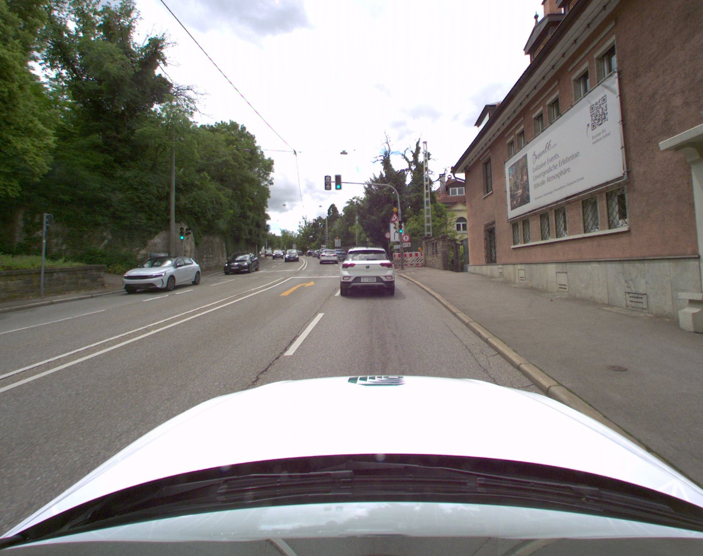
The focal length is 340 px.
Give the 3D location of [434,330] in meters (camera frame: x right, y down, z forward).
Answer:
(1.65, 0.99, 6.68)

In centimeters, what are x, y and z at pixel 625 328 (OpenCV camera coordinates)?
(438, 79, 526)

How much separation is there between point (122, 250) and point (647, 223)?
25.2 meters

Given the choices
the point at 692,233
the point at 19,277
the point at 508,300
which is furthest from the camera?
the point at 19,277

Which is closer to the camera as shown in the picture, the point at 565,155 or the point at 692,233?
the point at 692,233

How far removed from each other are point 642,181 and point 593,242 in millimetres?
1848

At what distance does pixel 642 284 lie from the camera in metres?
5.96

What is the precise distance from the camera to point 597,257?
725 centimetres

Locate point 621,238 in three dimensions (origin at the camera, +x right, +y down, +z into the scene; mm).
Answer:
(5413, -780, 6453)

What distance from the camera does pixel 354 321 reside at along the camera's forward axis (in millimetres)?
7551

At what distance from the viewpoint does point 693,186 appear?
475cm

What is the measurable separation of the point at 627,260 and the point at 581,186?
7.12ft

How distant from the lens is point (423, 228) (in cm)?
2933

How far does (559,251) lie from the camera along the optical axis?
346 inches

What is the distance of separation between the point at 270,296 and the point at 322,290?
2133mm

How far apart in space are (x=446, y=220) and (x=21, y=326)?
28709mm

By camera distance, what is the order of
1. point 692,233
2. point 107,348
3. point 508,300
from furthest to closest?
point 508,300, point 107,348, point 692,233

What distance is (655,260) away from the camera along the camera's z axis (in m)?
5.61

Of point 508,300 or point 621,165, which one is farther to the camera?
point 508,300

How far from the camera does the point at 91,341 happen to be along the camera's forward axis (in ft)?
21.8

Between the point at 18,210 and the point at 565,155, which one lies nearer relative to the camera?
the point at 565,155

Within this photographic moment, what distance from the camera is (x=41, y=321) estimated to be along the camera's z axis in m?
9.34

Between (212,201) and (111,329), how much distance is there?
21334 millimetres
